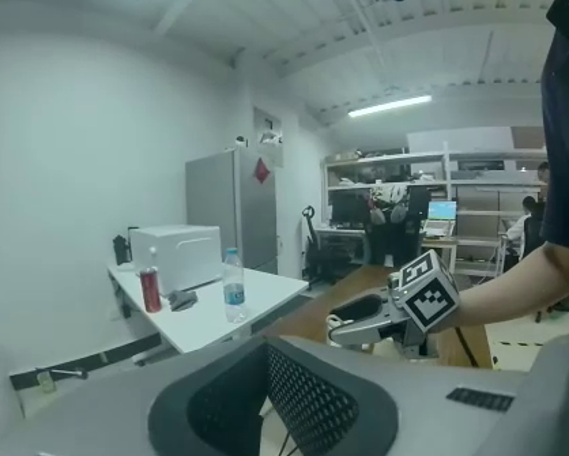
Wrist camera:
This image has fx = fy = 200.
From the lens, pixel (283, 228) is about 2.44 m away.
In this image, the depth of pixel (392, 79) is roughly 2.52 m.
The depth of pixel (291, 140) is 2.55 m.
